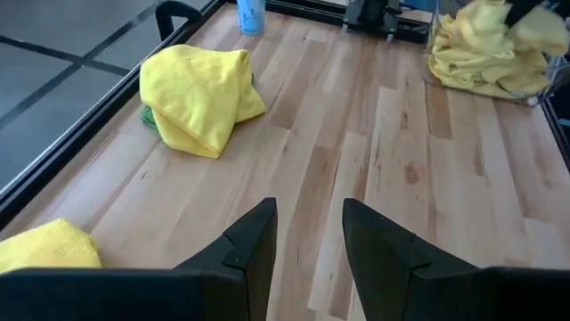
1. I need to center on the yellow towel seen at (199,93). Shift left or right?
left
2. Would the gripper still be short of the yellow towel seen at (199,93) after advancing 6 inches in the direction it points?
yes
